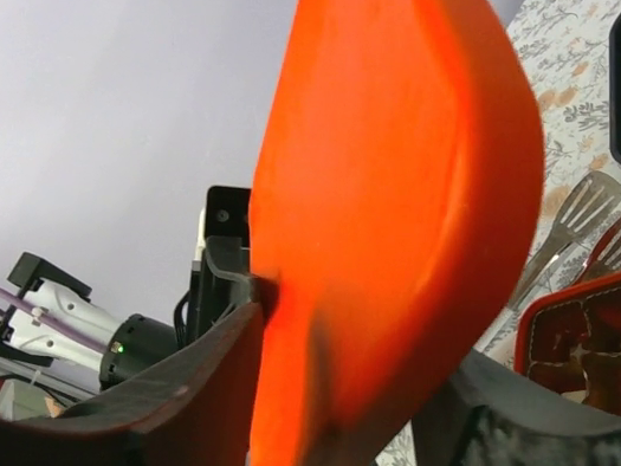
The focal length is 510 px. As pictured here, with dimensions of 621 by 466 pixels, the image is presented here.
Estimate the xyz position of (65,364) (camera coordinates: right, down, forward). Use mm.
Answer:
(-409, 222, 866)

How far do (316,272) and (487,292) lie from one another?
67mm

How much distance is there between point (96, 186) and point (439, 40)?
850mm

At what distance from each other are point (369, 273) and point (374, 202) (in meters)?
0.013

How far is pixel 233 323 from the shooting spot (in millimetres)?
119

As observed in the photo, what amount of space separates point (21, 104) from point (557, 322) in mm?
801

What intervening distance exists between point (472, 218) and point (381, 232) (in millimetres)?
27

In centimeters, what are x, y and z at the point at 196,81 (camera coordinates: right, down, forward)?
(-18.1, -24.3, 83.6)

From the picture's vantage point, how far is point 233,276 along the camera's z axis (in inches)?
9.65

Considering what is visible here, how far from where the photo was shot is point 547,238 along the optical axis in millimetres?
483

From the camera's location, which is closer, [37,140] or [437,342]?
[437,342]

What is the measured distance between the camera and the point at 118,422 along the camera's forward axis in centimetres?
6.3

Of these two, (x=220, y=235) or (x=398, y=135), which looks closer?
(x=398, y=135)

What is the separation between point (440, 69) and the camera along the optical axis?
2.80 inches

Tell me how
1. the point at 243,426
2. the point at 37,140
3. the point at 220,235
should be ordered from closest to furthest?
the point at 243,426, the point at 220,235, the point at 37,140

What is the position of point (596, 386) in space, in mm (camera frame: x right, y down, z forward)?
(188, 101, 323)

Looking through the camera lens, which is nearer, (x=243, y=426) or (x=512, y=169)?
(x=512, y=169)

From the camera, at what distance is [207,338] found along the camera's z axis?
109mm

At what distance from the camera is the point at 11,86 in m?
0.794

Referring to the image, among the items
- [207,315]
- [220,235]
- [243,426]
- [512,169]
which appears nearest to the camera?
[512,169]

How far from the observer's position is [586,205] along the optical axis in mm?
466

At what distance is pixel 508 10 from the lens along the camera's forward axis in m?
0.894

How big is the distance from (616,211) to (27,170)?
0.812m
